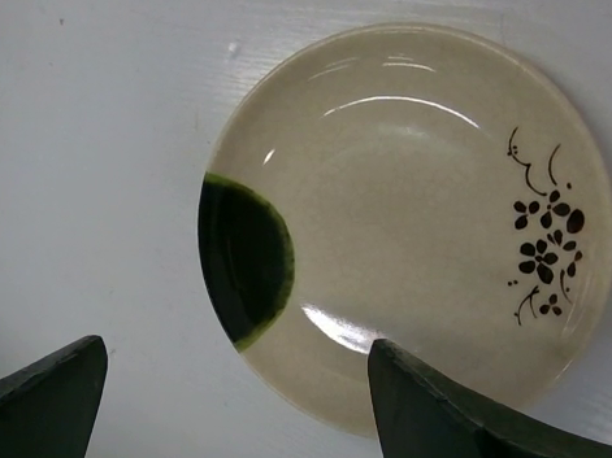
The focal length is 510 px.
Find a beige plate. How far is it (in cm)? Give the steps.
Location: (406, 190)
Opposite edges: (203, 259), (610, 188)
Apparent span = √((610 - 203)² + (259 - 188)²) = 413 px
Real span ≈ 15.0 cm
Depth = focal length × real span / apparent span = 510 × 15.0 / 413 = 18.5 cm
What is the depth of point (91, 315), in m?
0.298
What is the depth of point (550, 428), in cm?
8.4
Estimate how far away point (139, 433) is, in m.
0.299
